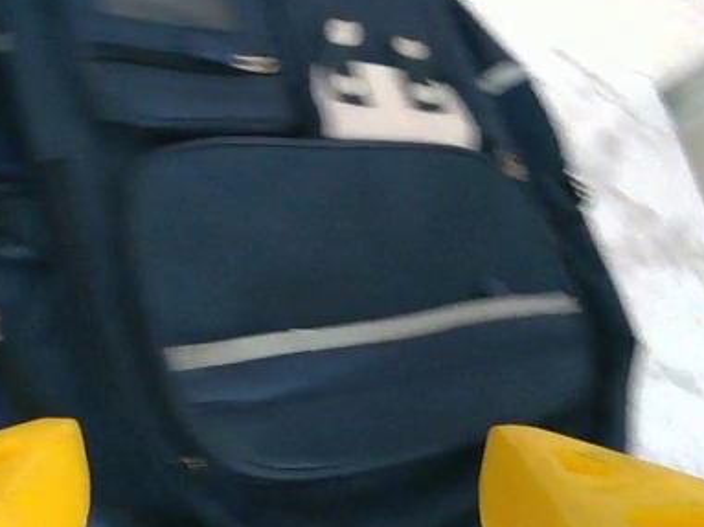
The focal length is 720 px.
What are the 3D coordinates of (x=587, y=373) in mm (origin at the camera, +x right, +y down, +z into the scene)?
(122, 57, 391)

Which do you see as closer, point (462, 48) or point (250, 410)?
point (250, 410)

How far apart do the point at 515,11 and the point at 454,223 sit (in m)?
0.375

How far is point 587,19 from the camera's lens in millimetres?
706

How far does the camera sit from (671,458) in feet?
1.783

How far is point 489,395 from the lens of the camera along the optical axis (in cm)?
34.5

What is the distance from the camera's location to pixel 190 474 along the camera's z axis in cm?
26.8

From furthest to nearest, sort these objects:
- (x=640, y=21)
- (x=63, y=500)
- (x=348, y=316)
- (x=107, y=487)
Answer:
(x=640, y=21)
(x=348, y=316)
(x=107, y=487)
(x=63, y=500)

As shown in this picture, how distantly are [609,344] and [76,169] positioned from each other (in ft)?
0.966

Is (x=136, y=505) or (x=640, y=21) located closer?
(x=136, y=505)

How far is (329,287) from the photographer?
1.062 ft

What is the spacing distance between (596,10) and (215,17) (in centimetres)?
46.3

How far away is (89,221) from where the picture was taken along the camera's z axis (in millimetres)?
284

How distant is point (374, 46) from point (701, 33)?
1.595 feet

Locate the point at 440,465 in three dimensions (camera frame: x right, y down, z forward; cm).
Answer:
(3.7, 8.7, 31.7)

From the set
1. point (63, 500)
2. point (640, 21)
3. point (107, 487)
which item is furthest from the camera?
point (640, 21)

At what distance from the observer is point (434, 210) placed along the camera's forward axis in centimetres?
38.3

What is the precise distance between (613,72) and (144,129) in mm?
593

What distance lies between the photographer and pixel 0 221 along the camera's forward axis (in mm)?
270

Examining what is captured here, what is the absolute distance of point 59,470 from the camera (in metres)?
0.082

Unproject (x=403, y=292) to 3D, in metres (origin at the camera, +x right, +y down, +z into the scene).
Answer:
(0.024, 0.014, 0.346)

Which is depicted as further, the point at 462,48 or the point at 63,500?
the point at 462,48

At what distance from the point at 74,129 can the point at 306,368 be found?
0.464 feet
